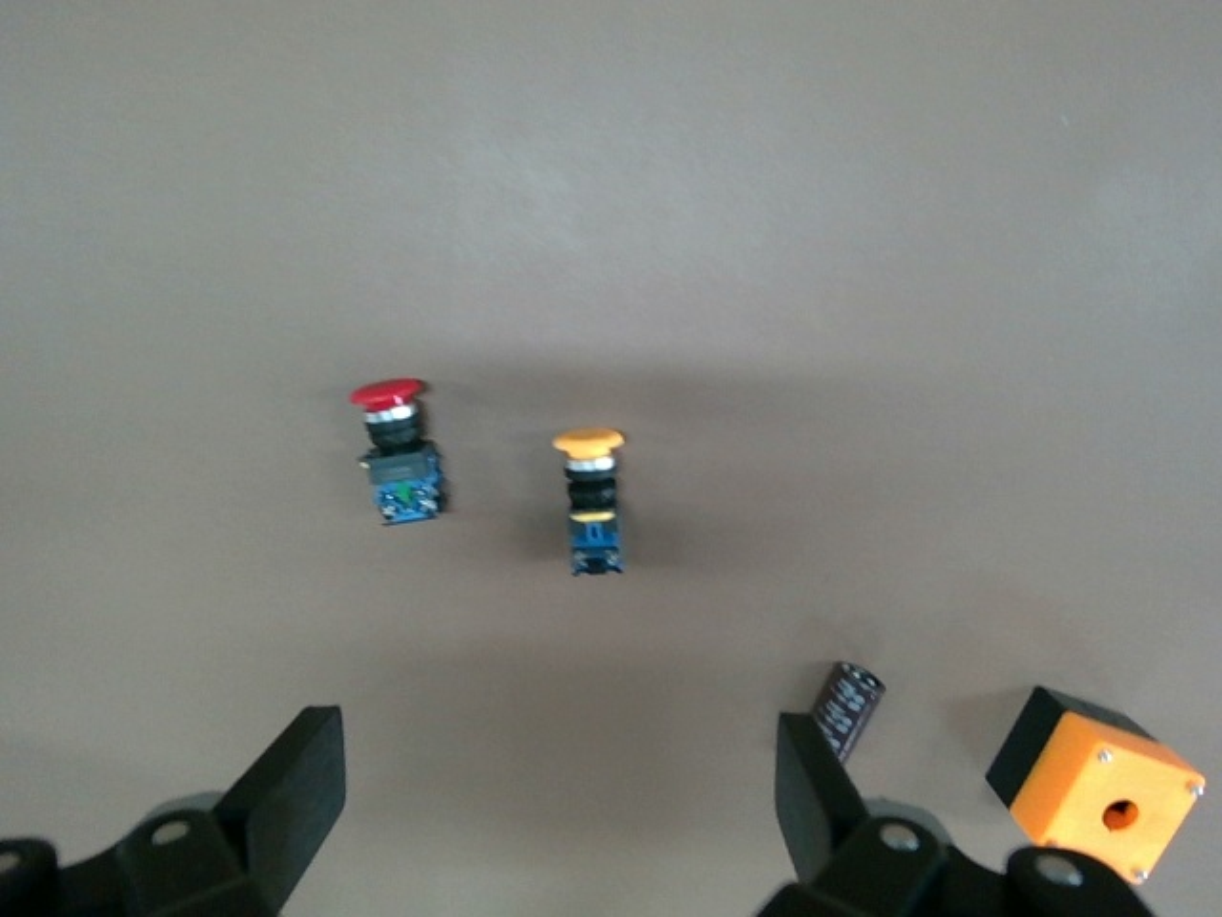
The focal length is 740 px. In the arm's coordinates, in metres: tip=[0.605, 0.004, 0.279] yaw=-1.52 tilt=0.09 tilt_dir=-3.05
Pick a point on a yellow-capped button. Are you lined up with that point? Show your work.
Yellow-capped button: at (590, 499)
Spot straight below the gripper: (590, 476)
Error right in the picture: about 0.000 m
Error up in the picture: about -0.013 m
Picture right, in the arm's axes = (cos(yaw), sin(yaw)) = (cos(-1.52), sin(-1.52)) = (0.051, -0.999)
Picture up, in the arm's axes = (-sin(yaw), cos(yaw)) = (0.999, 0.051)
Move = error right * picture right + error up * picture up = 0.000 * (0.051, -0.999) + (-0.013) * (0.999, 0.051) = (-0.013, -0.001) m
Goal = tip + move = (0.605, 0.004) + (-0.013, -0.001) = (0.592, 0.003) m
Distance to move = sqrt((-0.013)^2 + (-0.001)^2) = 0.013 m
Lined up (within 0.02 m)? 0.013 < 0.02, so yes
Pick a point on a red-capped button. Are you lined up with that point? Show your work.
Red-capped button: at (394, 447)
Spot straight below the gripper: (590, 476)
Error right in the picture: about -0.110 m
Error up in the picture: about 0.017 m
Picture right, in the arm's axes = (cos(yaw), sin(yaw)) = (cos(-1.52), sin(-1.52)) = (0.051, -0.999)
Picture up, in the arm's axes = (-sin(yaw), cos(yaw)) = (0.999, 0.051)
Move = error right * picture right + error up * picture up = -0.110 * (0.051, -0.999) + 0.017 * (0.999, 0.051) = (0.011, 0.111) m
Goal = tip + move = (0.605, 0.004) + (0.011, 0.111) = (0.616, 0.115) m
Distance to move = sqrt(0.011^2 + 0.111^2) = 0.112 m
Lined up (within 0.02 m)? 0.112 >= 0.02, so no
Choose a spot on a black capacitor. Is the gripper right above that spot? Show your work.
Black capacitor: at (850, 709)
Spot straight below the gripper: (590, 476)
Error right in the picture: about 0.157 m
Error up in the picture: about -0.149 m
Picture right, in the arm's axes = (cos(yaw), sin(yaw)) = (cos(-1.52), sin(-1.52)) = (0.051, -0.999)
Picture up, in the arm's axes = (-sin(yaw), cos(yaw)) = (0.999, 0.051)
Move = error right * picture right + error up * picture up = 0.157 * (0.051, -0.999) + (-0.149) * (0.999, 0.051) = (-0.141, -0.164) m
Goal = tip + move = (0.605, 0.004) + (-0.141, -0.164) = (0.464, -0.160) m
Distance to move = sqrt((-0.141)^2 + (-0.164)^2) = 0.216 m
Lined up (within 0.02 m)? 0.216 >= 0.02, so no
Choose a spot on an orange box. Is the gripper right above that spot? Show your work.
Orange box: at (1098, 793)
Spot straight below the gripper: (590, 476)
Error right in the picture: about 0.293 m
Error up in the picture: about -0.186 m
Picture right, in the arm's axes = (cos(yaw), sin(yaw)) = (cos(-1.52), sin(-1.52)) = (0.051, -0.999)
Picture up, in the arm's axes = (-sin(yaw), cos(yaw)) = (0.999, 0.051)
Move = error right * picture right + error up * picture up = 0.293 * (0.051, -0.999) + (-0.186) * (0.999, 0.051) = (-0.171, -0.302) m
Goal = tip + move = (0.605, 0.004) + (-0.171, -0.302) = (0.434, -0.298) m
Distance to move = sqrt((-0.171)^2 + (-0.302)^2) = 0.347 m
Lined up (within 0.02 m)? 0.347 >= 0.02, so no
